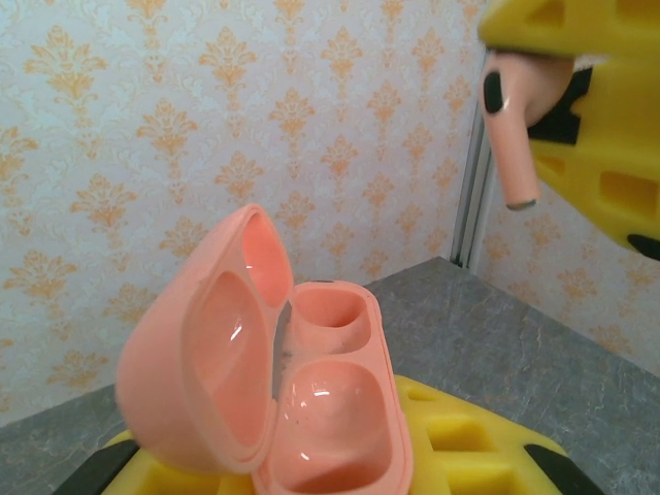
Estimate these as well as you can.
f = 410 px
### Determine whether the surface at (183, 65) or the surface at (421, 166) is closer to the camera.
The surface at (183, 65)

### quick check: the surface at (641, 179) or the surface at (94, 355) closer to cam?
The surface at (641, 179)

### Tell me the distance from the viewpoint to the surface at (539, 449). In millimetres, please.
61 mm

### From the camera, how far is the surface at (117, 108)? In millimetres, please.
373 mm

